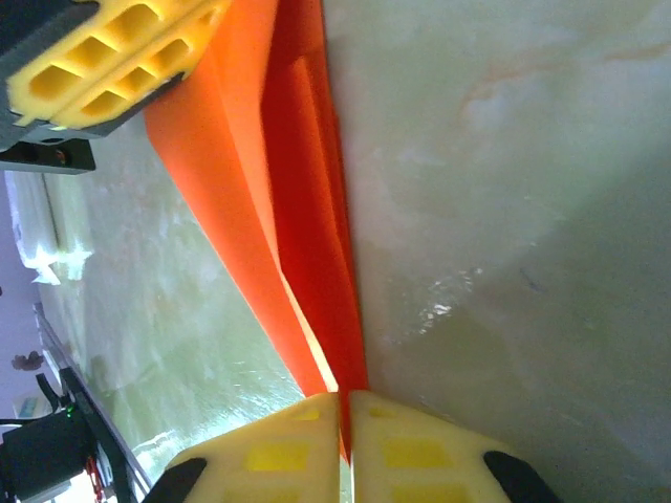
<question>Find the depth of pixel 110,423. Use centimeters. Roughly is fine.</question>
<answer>34 cm</answer>
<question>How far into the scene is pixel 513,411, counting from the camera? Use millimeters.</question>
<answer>68 mm</answer>
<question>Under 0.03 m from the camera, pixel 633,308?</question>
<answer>nope</answer>
